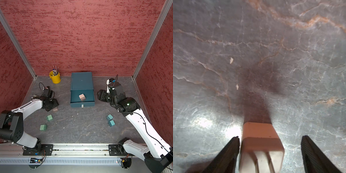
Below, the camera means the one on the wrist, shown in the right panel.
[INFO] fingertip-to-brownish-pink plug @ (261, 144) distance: 1.0 cm
